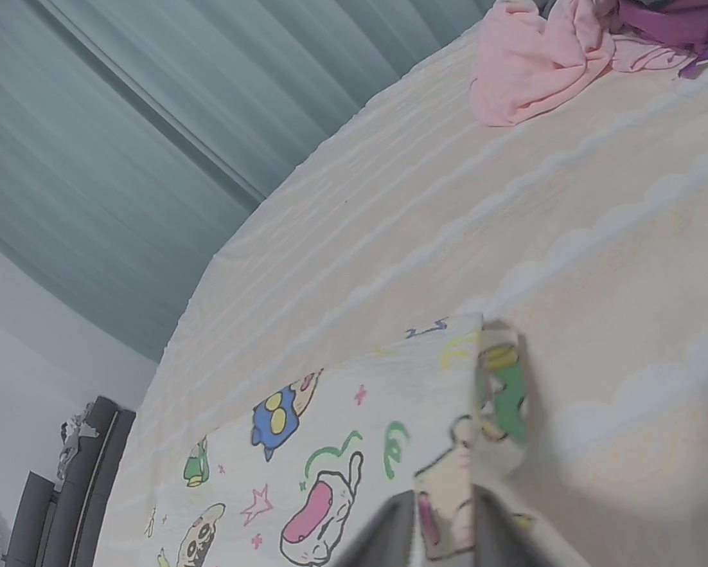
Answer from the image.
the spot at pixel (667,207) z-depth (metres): 0.106
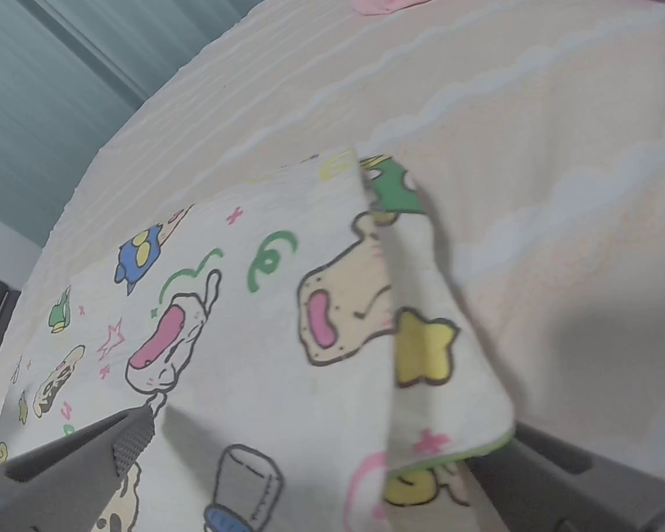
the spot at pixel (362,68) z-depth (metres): 0.189
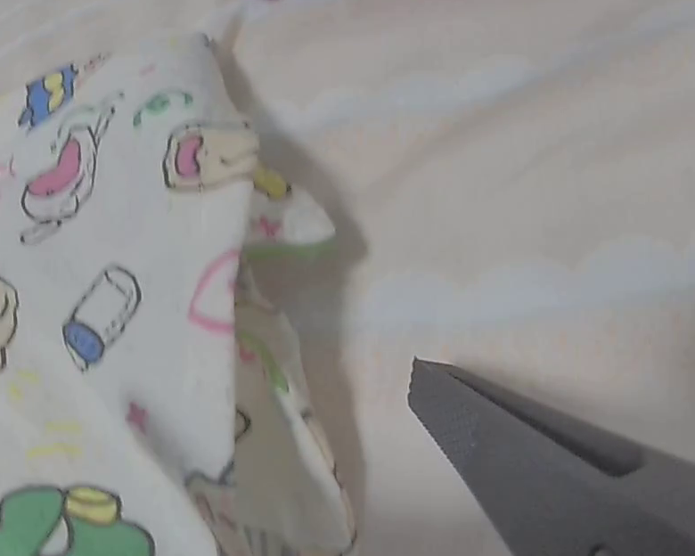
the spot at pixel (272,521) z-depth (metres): 0.107
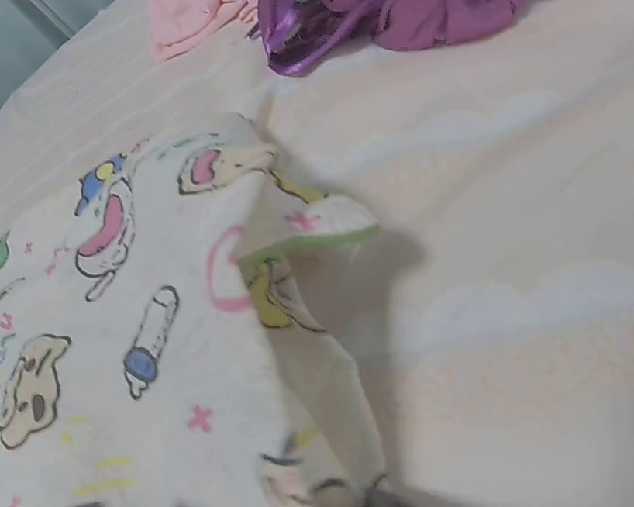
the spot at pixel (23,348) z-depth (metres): 0.140
